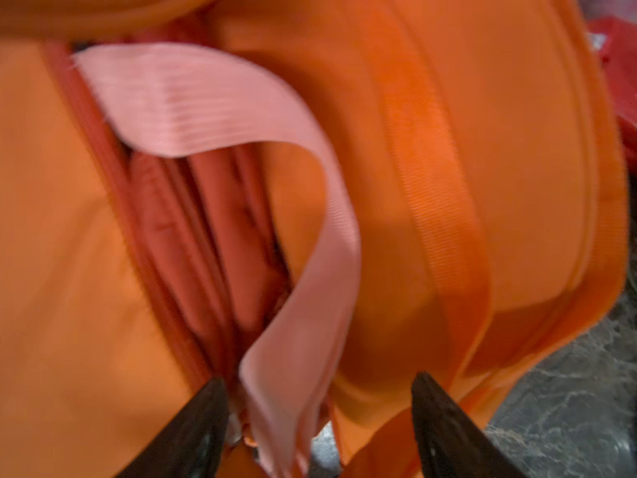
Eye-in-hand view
Distance the end effector must still advance to draw level with the strap @ [186, 100] in cm?
5.8 centimetres

Which way and how far, horizontally and vertically, to line the fingers up with the strap @ [186, 100] in cm?
5.6 centimetres left and 8.6 centimetres up

